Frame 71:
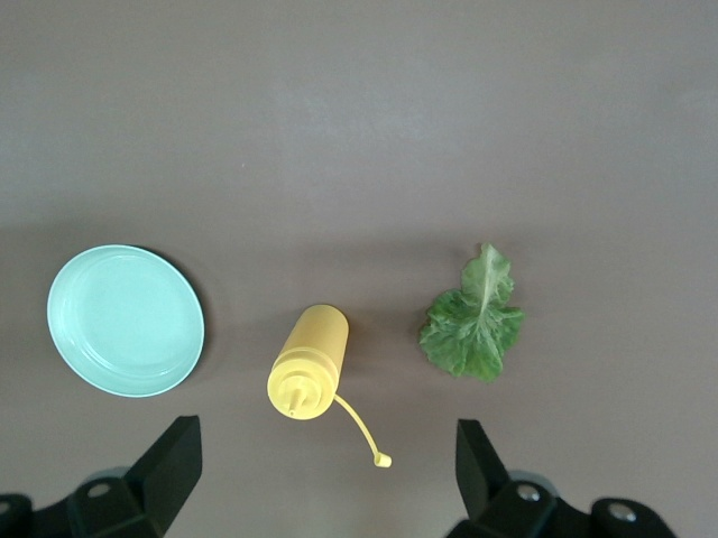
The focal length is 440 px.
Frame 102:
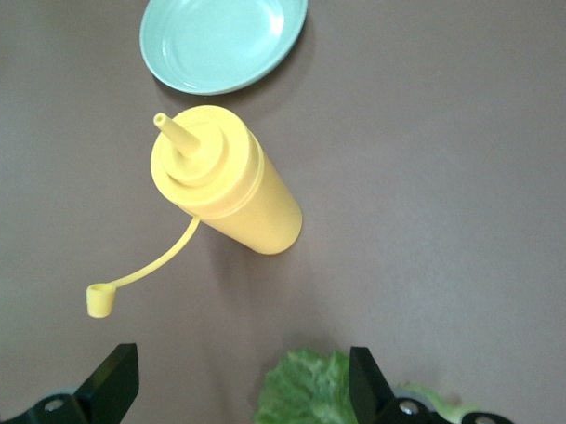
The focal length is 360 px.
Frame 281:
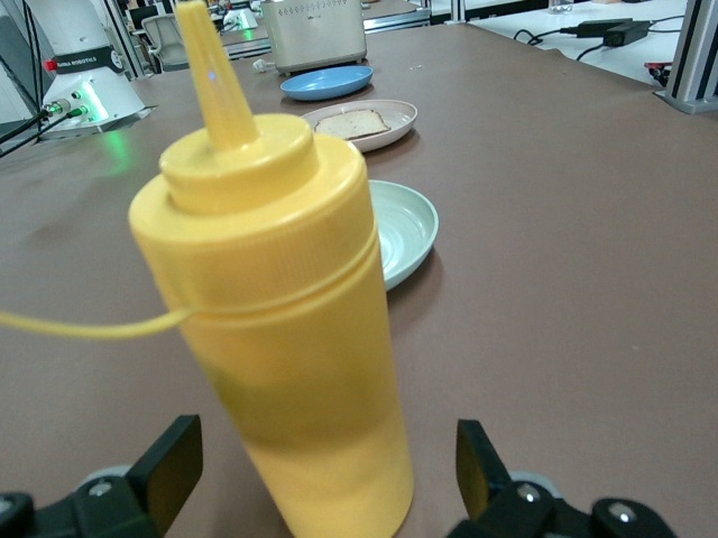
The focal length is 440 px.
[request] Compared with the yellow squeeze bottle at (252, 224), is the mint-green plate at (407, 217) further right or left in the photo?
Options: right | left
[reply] right
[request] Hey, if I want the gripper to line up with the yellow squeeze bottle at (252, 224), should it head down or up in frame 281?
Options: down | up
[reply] up
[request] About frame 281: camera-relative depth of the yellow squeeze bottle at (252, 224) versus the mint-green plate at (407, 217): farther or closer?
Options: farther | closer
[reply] closer
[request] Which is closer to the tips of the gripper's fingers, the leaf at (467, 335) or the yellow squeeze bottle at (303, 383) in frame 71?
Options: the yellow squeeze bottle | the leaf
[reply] the yellow squeeze bottle
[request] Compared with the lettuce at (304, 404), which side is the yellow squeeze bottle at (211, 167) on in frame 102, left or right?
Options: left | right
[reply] left
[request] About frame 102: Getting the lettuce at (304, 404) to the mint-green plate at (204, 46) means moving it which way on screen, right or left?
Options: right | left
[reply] left
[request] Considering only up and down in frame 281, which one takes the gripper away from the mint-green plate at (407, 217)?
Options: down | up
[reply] down
